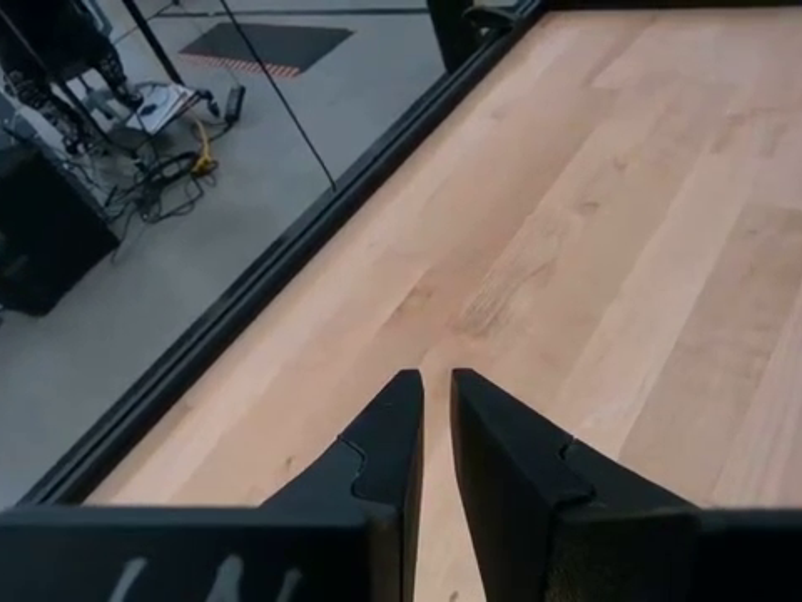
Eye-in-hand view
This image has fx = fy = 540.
Looking down the gripper's axis, the fingertips are behind the black frame rail located at <259, 286> by 35.1 cm.
The side-to-side move that centers the gripper on the black frame rail located at <259, 286> is 11.8 cm to the left.
